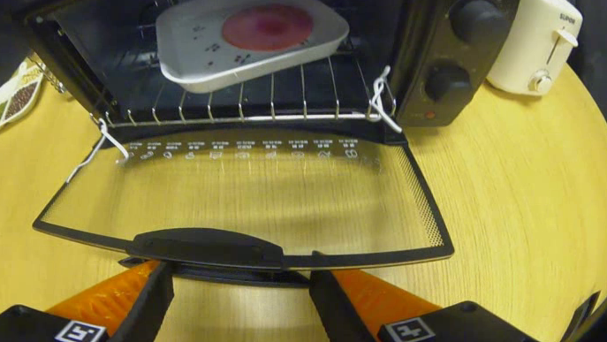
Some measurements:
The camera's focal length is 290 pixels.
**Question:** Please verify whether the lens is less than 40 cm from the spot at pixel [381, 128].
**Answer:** yes

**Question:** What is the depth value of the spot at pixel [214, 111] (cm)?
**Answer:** 19.2

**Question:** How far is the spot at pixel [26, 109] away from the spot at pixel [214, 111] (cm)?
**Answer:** 32.2

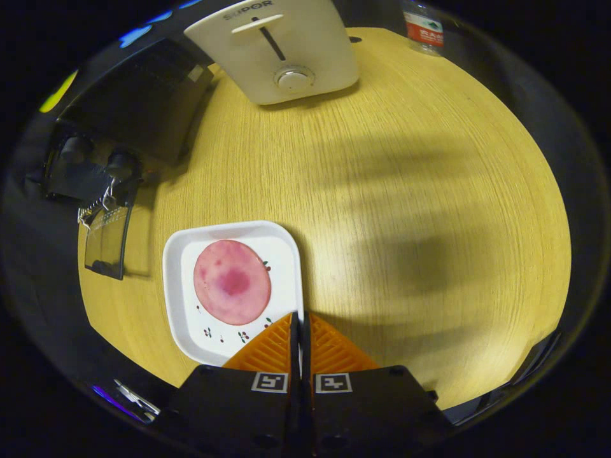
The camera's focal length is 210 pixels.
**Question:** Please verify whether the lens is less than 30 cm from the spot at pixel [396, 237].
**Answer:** yes

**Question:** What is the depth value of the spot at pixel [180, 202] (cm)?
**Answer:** 19.9

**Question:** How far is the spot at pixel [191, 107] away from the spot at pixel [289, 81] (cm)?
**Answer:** 16.0

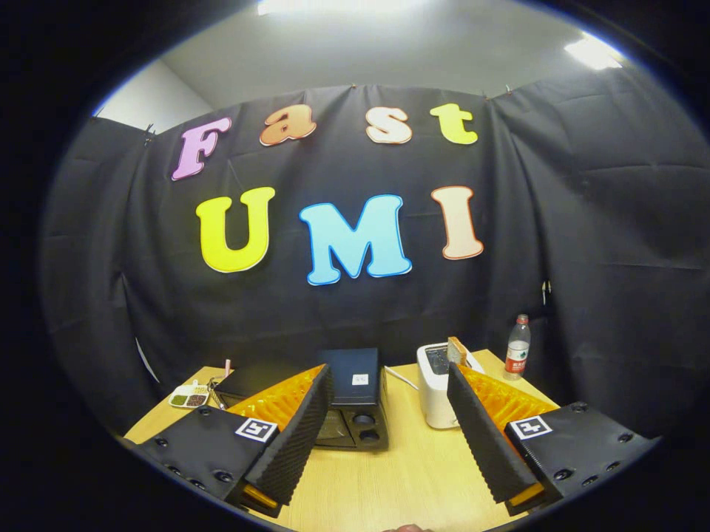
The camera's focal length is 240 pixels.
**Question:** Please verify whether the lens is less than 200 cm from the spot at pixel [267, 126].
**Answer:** yes

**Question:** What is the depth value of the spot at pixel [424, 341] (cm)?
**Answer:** 82.8

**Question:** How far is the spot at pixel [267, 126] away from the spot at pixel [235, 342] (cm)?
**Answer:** 95.8

